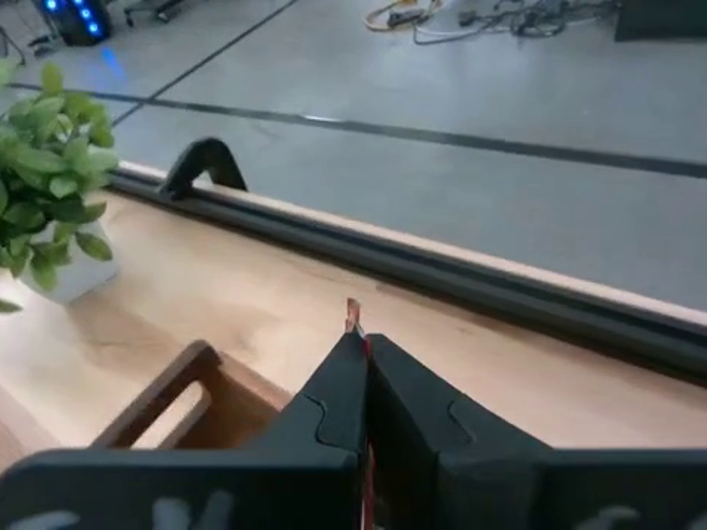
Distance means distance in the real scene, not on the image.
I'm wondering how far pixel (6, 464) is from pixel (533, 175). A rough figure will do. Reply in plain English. It's about 1.7m.
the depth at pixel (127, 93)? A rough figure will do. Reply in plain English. Its depth is about 3.0m.
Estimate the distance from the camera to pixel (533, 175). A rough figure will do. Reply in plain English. Roughly 1.7m.
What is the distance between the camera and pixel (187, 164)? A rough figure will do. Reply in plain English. Roughly 0.4m.
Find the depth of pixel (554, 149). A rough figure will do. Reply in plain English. Estimated at 1.8m.
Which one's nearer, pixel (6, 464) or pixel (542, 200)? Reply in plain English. It's pixel (6, 464).
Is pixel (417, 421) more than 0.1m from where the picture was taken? No
